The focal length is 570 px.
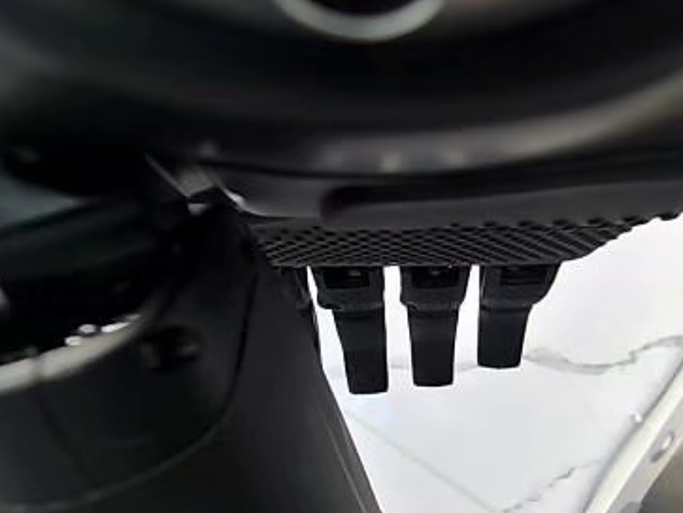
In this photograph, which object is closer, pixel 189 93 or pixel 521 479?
pixel 189 93

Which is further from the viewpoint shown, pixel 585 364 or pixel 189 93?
pixel 585 364

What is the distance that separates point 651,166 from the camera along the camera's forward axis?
0.060 m

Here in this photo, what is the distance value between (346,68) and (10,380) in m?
0.040

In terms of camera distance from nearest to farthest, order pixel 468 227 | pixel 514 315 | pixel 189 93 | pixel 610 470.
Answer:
pixel 189 93
pixel 468 227
pixel 514 315
pixel 610 470

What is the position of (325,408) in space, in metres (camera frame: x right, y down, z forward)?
(-0.002, 0.020, 0.074)

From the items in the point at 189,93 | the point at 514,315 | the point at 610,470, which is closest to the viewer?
the point at 189,93

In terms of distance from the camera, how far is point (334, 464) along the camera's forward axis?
7.1 cm

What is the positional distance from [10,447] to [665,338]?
0.575 metres

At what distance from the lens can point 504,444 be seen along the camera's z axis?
1.782 ft

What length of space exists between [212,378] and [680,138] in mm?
54

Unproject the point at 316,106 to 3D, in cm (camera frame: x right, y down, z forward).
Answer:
(-0.2, -1.3, 5.4)

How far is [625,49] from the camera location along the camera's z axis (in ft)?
0.164

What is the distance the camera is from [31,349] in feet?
0.199

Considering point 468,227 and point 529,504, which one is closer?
point 468,227

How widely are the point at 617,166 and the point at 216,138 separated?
41mm

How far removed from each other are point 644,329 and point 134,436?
0.563m

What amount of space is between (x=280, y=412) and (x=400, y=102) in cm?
3.6

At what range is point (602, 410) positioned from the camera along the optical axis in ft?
1.712

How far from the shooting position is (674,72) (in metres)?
0.051

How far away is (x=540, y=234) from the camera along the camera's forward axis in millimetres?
77

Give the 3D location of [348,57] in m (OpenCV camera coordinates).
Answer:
(0.001, -0.017, 0.052)

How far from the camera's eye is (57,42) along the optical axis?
5.1 cm
